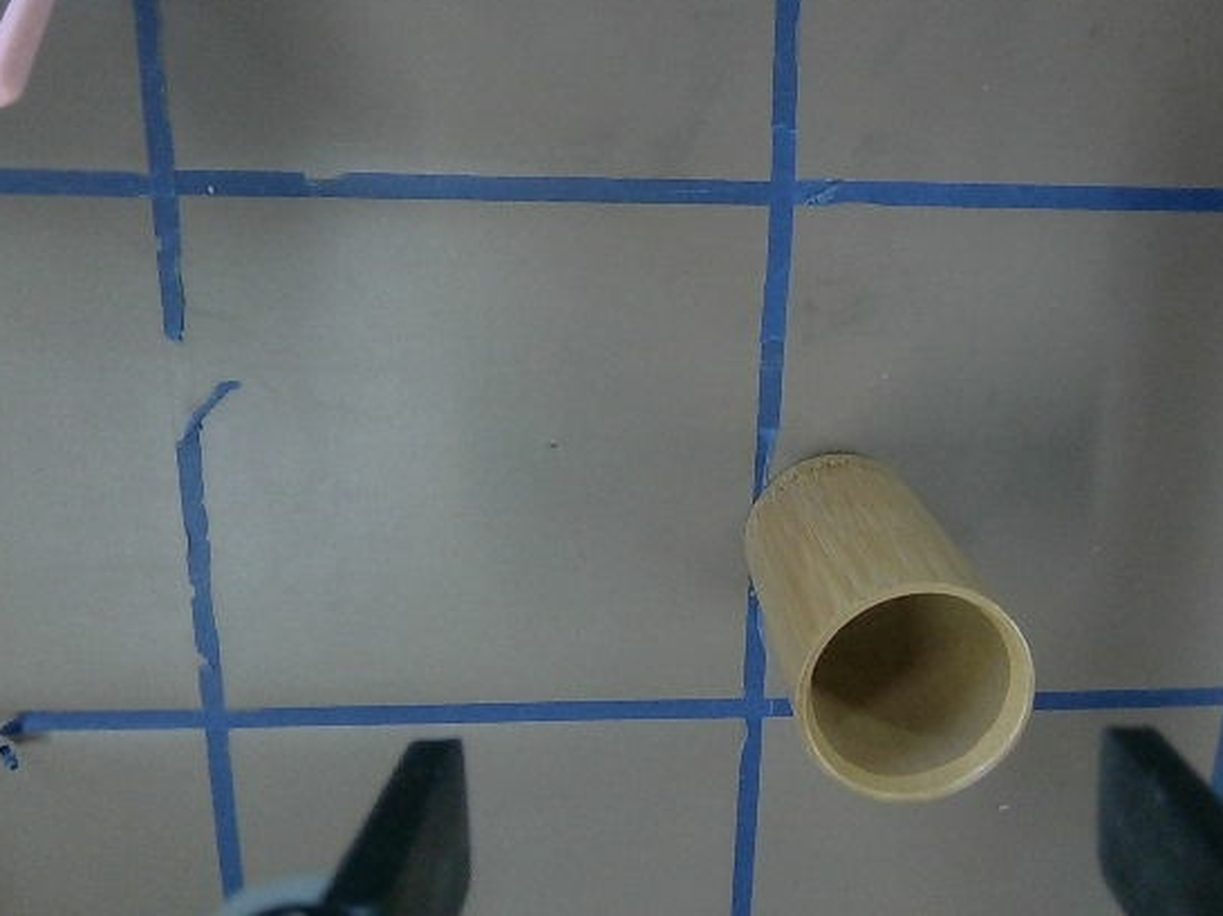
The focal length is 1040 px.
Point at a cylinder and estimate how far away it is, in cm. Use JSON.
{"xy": [906, 668], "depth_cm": 41.4}
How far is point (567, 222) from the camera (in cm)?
42.2
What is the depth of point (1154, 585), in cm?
48.9
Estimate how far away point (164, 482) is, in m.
0.437
